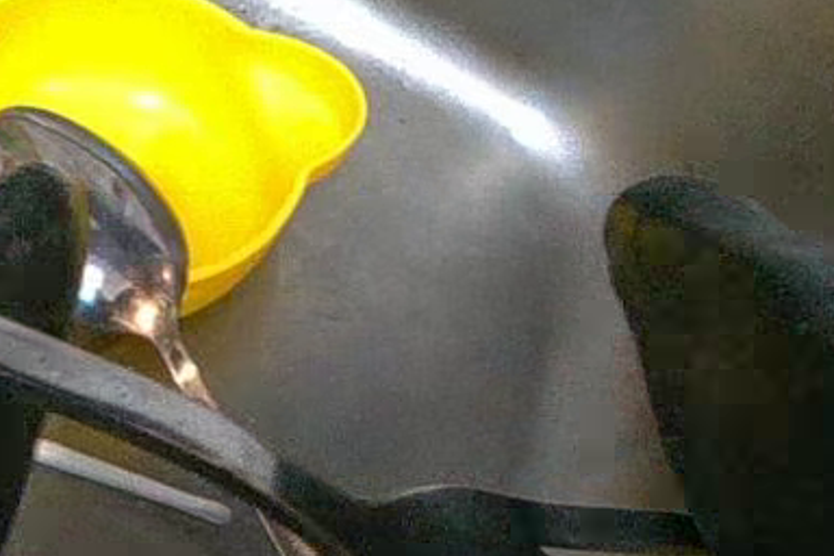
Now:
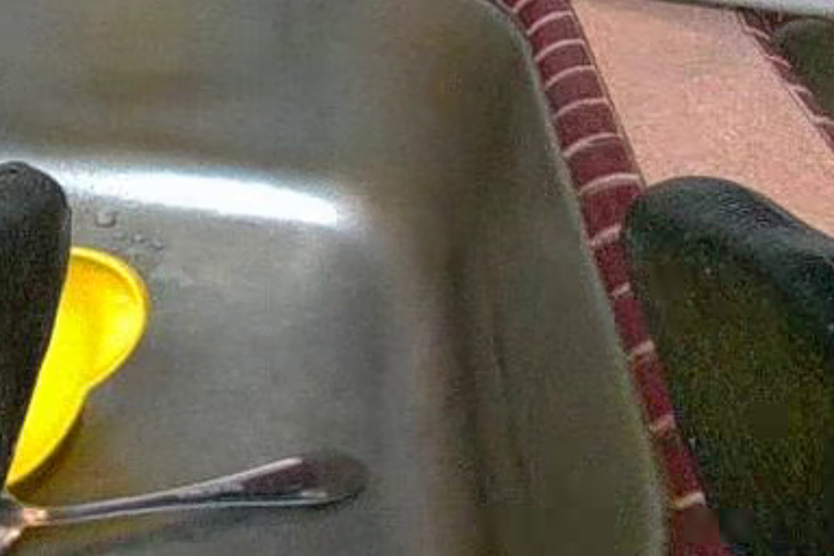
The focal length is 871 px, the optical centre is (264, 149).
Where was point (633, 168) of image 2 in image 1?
out of view
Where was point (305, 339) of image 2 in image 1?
[460, 277]
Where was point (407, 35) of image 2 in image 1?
out of view
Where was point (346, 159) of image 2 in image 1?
[591, 77]
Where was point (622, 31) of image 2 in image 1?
out of view
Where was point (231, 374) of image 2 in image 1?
[362, 288]
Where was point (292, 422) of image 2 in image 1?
[420, 378]
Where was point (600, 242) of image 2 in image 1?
out of view
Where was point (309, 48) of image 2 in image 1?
out of view
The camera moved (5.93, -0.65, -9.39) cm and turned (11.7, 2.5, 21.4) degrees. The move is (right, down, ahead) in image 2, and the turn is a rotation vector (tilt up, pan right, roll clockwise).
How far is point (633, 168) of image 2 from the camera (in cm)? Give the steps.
Match in image 1: out of view, so can't triangulate
Estimated depth ≈ 24.4 cm
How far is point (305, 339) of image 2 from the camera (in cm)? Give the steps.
Match in image 1: (460, 277)
Lens distortion: small
Without the rotation = (460, 277) rotated by (-11.7, -2.5, -21.4) degrees = (496, 382)
Parallax in x = 496 - 305 = 191 px
Pixels from centre = 496 - 264 = 232 px
Depth = (focal length * move right - pixels from centre * move ahead) / parallax = (871 * 5.93 - 232 * (-9.39)) / 191 = (5165.03 - (-2178.48)) / 191 = 7343.51 / 191 = 38.4 cm
